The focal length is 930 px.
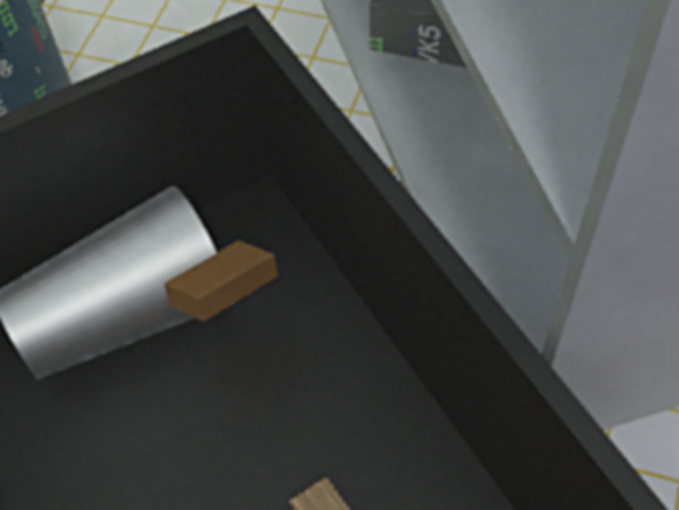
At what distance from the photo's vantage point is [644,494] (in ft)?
1.109

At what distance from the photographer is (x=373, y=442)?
0.480 meters

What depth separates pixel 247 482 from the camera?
1.543 ft

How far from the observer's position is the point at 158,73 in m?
0.484

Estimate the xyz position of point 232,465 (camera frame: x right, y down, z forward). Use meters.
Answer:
(-0.055, 0.109, 0.476)

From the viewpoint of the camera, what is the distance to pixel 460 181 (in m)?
0.571

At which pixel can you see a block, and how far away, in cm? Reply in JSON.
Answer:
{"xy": [220, 280], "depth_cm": 45.2}

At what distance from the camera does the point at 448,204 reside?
0.562 meters

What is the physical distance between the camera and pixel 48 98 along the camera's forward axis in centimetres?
46.9

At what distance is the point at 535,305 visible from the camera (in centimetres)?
51.8
